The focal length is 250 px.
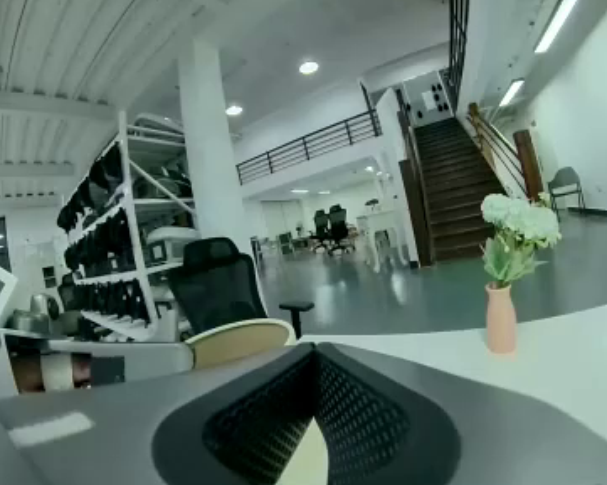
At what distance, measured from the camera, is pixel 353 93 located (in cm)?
586.5

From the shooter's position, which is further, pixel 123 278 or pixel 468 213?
pixel 468 213

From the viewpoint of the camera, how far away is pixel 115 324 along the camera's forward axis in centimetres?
164.0

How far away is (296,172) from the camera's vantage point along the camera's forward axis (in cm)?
640.3

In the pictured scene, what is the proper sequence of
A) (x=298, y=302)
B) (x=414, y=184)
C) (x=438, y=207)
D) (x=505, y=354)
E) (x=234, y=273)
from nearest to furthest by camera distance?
(x=505, y=354) → (x=298, y=302) → (x=234, y=273) → (x=414, y=184) → (x=438, y=207)

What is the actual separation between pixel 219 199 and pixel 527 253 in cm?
158.2

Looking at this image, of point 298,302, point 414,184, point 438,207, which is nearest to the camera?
point 298,302

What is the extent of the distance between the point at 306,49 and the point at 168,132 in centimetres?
492.6

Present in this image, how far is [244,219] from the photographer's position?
1.705 metres

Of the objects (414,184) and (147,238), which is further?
(414,184)

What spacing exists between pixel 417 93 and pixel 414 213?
4.407 m

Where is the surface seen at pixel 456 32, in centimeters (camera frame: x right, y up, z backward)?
(240.8, 329.5, -284.8)

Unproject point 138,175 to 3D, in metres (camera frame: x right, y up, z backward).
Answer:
(-1.084, 0.416, -1.481)

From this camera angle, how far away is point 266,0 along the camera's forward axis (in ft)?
4.147

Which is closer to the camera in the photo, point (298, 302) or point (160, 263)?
point (298, 302)

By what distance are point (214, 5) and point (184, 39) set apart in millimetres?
415

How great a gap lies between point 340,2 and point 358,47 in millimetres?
1186

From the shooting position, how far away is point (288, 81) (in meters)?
5.739

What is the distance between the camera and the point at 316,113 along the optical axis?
6.213 meters

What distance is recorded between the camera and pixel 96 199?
1619 millimetres

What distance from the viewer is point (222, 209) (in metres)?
1.598

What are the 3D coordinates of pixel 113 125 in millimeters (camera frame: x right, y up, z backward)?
(-2108, 1232, -2274)

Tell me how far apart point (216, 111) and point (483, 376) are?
1.925m
